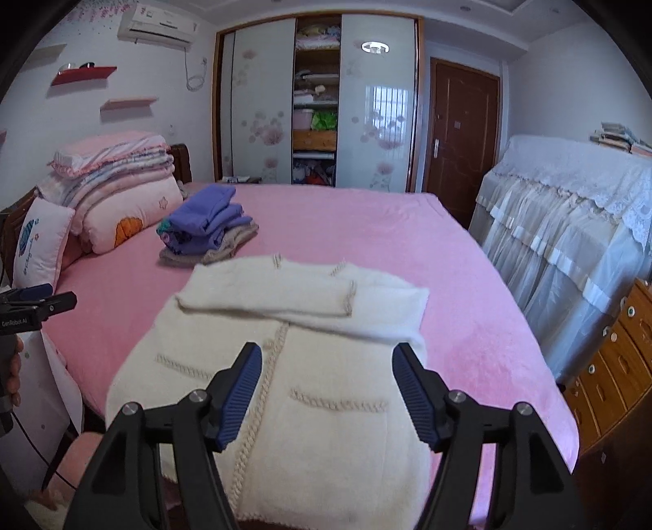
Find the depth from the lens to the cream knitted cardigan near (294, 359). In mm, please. 393
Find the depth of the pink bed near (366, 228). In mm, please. 956
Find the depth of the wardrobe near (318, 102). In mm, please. 2064
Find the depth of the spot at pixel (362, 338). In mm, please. 444
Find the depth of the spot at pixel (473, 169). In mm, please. 2431
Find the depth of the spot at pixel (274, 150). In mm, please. 2242
